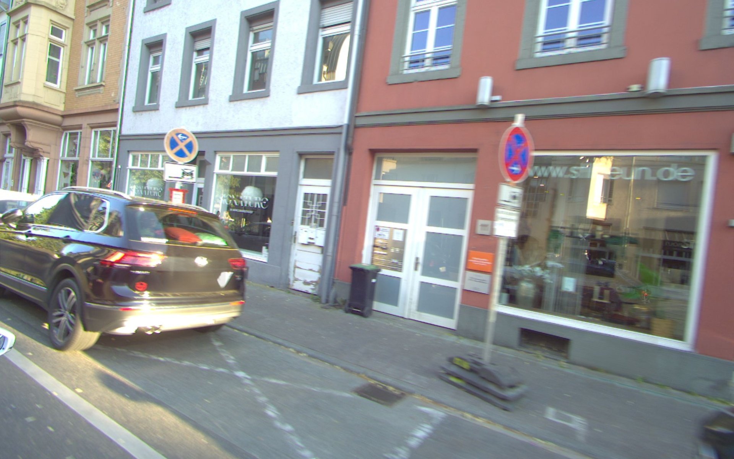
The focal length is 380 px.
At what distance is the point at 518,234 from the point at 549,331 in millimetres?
2201

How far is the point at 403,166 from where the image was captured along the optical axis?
7397 mm

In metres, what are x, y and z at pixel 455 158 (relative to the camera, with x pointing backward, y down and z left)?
(-6.90, -1.42, -1.60)

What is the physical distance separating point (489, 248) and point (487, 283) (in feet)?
1.85

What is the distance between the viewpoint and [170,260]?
390cm

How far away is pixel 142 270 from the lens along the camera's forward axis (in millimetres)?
3697

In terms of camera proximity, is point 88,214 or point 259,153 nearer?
point 88,214

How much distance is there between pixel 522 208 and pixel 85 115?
1591 centimetres

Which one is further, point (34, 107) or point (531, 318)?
point (34, 107)

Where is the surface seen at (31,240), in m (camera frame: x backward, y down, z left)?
(-4.62, 0.00, 4.13)

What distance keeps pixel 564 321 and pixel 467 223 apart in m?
2.16

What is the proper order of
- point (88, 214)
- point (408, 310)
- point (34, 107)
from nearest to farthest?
1. point (88, 214)
2. point (408, 310)
3. point (34, 107)

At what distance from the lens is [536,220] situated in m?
10.1

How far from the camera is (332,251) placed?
7694 mm

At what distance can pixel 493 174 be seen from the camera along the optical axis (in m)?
6.22

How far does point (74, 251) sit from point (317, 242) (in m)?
4.73

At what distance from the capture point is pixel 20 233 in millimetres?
4578

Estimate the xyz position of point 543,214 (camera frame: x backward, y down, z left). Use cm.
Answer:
(-1007, -64, -466)

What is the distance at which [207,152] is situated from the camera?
10.1 meters

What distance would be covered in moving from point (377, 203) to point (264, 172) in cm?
321

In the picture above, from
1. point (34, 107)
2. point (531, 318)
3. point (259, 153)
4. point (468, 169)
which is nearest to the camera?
point (531, 318)

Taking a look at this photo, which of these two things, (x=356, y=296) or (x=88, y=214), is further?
(x=356, y=296)

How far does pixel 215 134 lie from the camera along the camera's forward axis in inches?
389
